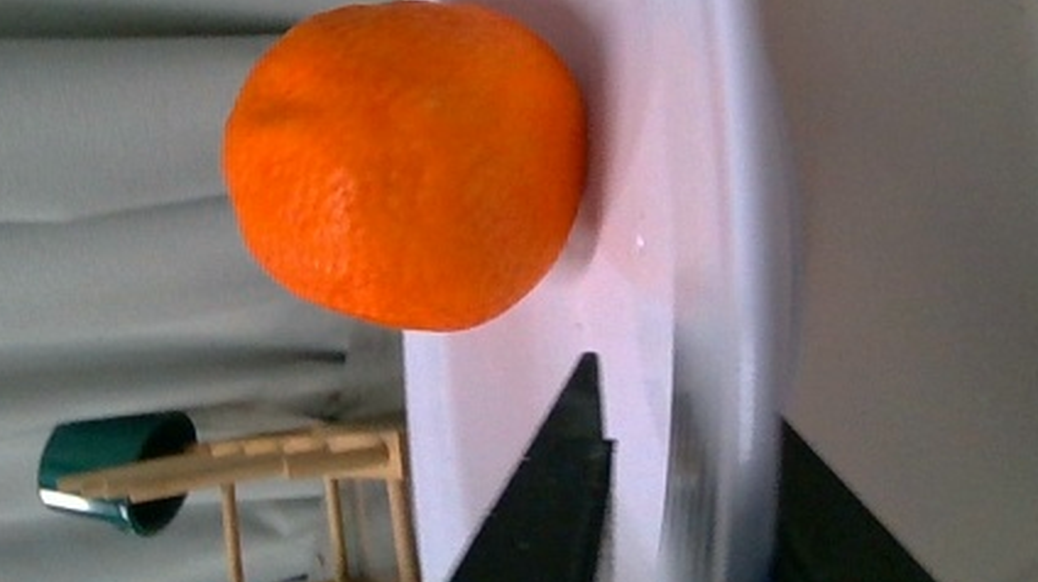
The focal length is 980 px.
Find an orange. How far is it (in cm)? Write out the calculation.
Position in the image: (405, 140)
Endpoints: (224, 165), (586, 165)
Size in the image = 586 − 224 = 362 px
Actual size ≈ 6.3 cm
Depth = focal length × actual size ÷ size in the image = 980 × 6.3 ÷ 362 = 17.1 cm
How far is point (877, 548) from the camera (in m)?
0.072
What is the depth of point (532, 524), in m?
0.074
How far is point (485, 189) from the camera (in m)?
0.160
